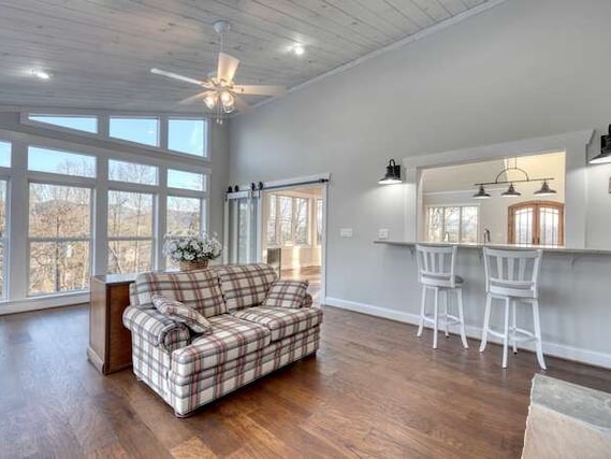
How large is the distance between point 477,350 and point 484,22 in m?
3.78

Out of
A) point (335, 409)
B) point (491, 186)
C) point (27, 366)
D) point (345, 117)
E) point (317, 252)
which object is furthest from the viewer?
point (317, 252)

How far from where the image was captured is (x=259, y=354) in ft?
8.41

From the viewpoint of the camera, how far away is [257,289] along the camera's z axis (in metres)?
3.40

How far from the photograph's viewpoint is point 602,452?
3.47 ft

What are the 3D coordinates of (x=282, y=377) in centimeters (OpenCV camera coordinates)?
(-20, 130, 278)

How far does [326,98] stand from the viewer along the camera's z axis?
539 cm

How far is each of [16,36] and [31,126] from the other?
2.23 m

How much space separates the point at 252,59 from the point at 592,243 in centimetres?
453

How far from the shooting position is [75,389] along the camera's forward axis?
7.99 feet

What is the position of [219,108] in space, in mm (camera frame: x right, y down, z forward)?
(-1095, -1538, 3988)

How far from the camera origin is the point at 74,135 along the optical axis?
5.04 meters

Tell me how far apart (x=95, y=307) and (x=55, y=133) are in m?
3.54

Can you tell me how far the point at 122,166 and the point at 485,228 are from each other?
9.06 m

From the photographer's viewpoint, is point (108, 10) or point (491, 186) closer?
point (108, 10)

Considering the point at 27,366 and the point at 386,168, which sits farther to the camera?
the point at 386,168

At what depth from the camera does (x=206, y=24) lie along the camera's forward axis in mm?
3412

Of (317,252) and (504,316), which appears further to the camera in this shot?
(317,252)

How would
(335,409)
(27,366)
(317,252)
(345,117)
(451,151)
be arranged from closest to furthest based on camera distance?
(335,409)
(27,366)
(451,151)
(345,117)
(317,252)

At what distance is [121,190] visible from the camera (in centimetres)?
561

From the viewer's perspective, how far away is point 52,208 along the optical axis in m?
4.88

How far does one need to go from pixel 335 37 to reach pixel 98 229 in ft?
15.7

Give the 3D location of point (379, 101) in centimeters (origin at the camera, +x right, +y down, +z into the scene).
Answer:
(109, -189, 477)
